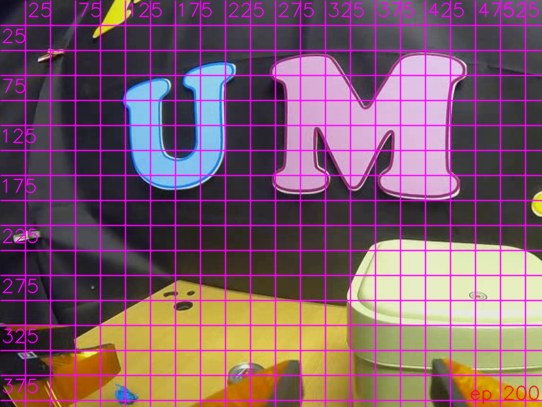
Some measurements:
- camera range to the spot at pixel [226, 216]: 68 cm
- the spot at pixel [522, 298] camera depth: 15 cm
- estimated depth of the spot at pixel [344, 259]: 61 cm
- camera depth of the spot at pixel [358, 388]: 21 cm
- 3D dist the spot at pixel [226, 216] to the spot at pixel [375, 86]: 43 cm
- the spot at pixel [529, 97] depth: 35 cm
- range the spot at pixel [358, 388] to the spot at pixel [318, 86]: 52 cm
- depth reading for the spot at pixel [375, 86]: 47 cm
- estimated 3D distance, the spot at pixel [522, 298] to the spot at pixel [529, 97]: 44 cm
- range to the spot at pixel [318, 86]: 51 cm
